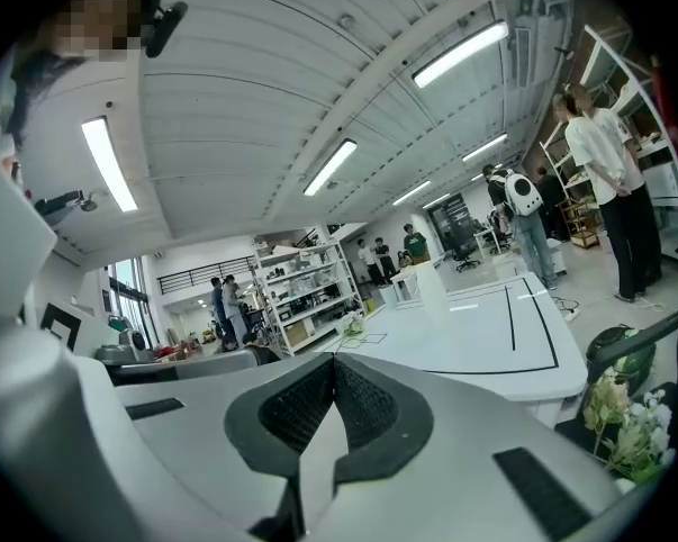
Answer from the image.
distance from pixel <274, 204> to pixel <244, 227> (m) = 0.87
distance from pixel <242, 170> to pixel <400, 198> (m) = 4.08
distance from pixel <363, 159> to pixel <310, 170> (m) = 1.03
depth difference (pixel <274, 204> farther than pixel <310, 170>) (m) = 0.41
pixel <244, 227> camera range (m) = 3.24
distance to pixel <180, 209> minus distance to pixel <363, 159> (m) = -0.84
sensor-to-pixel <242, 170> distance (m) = 1.95
